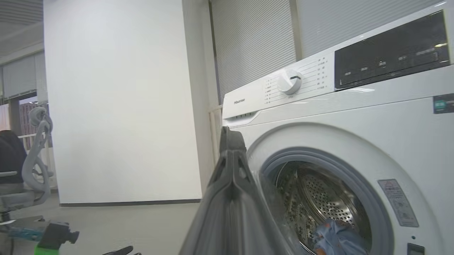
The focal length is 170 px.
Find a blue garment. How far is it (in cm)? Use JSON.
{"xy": [338, 240], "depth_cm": 39.6}
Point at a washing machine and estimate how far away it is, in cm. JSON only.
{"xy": [342, 119], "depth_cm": 29.2}
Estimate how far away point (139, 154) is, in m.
1.67
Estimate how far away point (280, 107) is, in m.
0.39
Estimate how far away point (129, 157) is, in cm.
169.2
